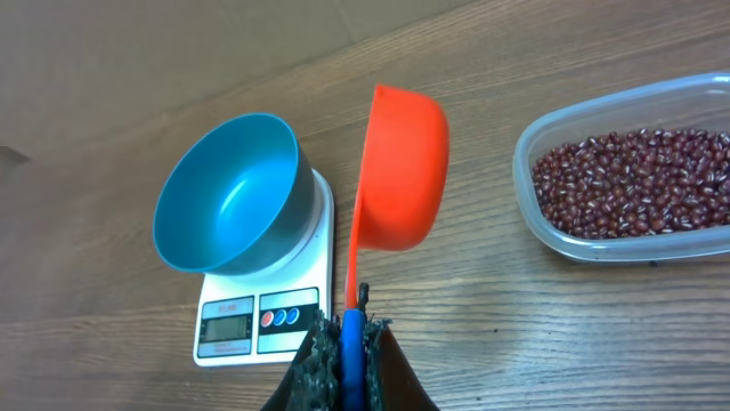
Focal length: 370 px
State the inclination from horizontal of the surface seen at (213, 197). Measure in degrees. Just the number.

65

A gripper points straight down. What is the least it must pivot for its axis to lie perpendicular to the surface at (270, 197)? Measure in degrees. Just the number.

5

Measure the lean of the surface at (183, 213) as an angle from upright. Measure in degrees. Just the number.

16

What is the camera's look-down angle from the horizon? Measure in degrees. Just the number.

53

